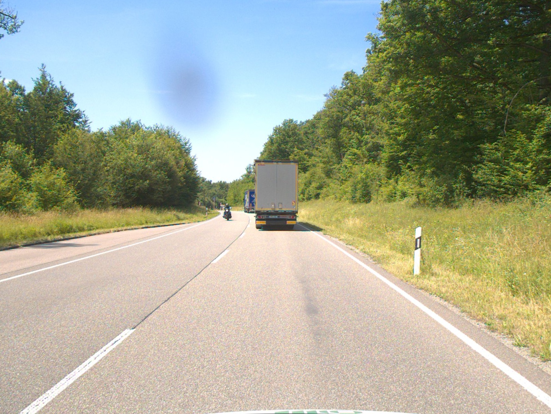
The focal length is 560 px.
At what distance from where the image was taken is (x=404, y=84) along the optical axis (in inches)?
1378

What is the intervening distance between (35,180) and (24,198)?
54.6 inches

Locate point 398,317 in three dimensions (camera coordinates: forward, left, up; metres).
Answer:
(7.74, -1.72, -1.46)

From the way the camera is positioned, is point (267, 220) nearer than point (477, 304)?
No

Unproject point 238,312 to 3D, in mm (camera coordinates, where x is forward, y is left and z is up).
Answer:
(8013, 524, -1443)

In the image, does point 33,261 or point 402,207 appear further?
point 402,207

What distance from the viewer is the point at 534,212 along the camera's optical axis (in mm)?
20762

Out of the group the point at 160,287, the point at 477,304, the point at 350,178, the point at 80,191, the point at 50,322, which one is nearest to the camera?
the point at 50,322

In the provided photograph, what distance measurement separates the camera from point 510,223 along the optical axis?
18565 millimetres

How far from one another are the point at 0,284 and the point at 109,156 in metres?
43.5

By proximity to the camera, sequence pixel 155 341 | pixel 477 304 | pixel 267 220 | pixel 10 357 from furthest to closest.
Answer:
pixel 267 220 → pixel 477 304 → pixel 155 341 → pixel 10 357

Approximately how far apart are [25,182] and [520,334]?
134 feet

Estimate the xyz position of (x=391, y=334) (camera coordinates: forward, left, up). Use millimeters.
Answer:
(6629, -1389, -1452)

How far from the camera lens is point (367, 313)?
315 inches

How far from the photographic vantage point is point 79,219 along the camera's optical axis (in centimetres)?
3538

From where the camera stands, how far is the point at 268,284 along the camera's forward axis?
425 inches

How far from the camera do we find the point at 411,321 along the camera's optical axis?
7.39 metres

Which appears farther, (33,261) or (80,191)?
(80,191)

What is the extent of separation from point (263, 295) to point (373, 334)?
3235mm

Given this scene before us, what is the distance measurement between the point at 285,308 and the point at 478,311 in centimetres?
282

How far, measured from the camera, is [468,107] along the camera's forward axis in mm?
34495

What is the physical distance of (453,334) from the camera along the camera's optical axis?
6.73 metres

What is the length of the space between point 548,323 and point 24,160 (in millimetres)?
41856
